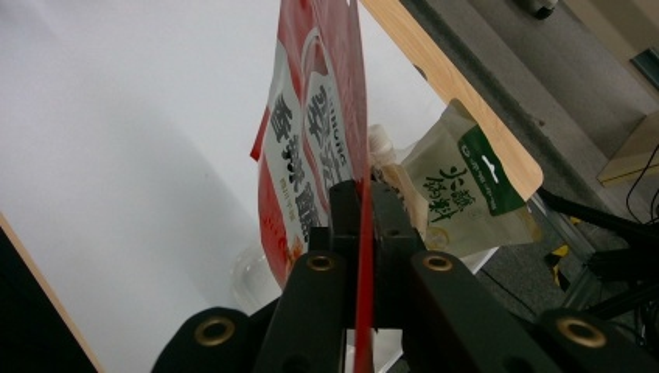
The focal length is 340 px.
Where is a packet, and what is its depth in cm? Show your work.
Position in the image: (479, 215)
Endpoints: (423, 137), (489, 247)
Size in pixels = √((489 - 423)² + (247 - 137)²) = 128 px
Actual size ≈ 12.1 cm
Distance from the camera = focal length · actual size / size in pixels = 340 · 12.1 / 128 = 32.1 cm
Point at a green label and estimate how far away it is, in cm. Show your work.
Position in the image: (484, 163)
Endpoints: (464, 136), (509, 211)
Size in pixels = √((509 - 464)² + (211 - 136)²) = 87 px
Actual size ≈ 7.1 cm
Distance from the camera = focal length · actual size / size in pixels = 340 · 7.1 / 87 = 27.7 cm
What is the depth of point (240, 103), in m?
0.398
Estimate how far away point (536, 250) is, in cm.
122.0
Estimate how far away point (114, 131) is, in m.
0.348
